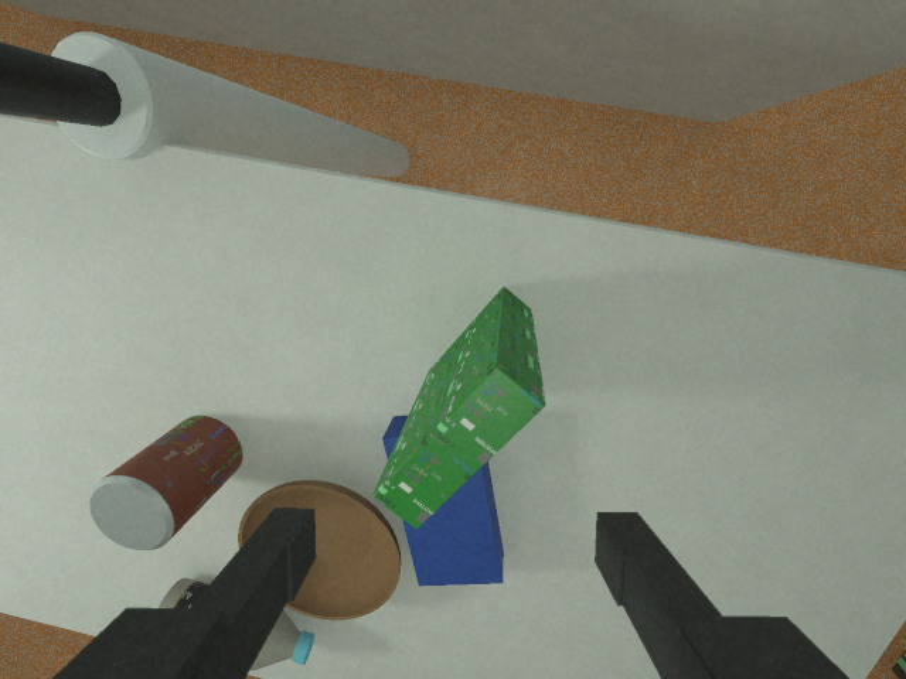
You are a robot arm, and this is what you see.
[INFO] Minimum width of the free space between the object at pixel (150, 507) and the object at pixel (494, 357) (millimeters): 213 mm
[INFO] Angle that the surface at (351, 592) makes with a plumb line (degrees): 48°
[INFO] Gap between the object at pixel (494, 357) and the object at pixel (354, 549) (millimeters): 129 mm
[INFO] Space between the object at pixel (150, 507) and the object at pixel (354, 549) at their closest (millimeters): 33 mm
